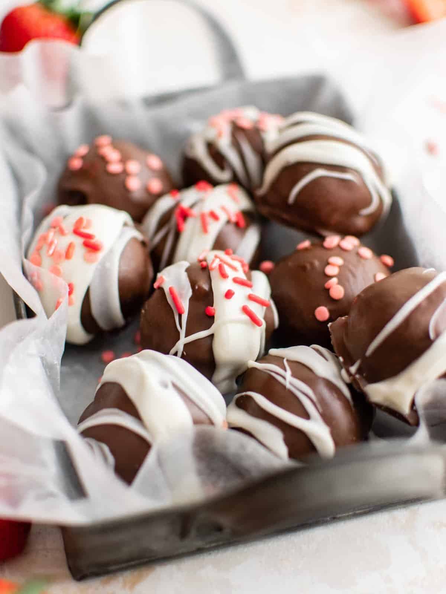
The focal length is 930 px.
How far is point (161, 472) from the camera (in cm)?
22.9
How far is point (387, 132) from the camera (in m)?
0.35
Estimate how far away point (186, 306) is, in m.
0.27
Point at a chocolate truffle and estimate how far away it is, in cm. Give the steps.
Position in the image: (147, 407)
Edges: (86, 437), (205, 379)
Size in the image = √((205 − 86)² + (437 − 379)²) = 132 px
Physical size ≈ 3.5 cm
Depth = focal length × physical size / size in the image = 930 × 3.5 / 132 = 24.7 cm
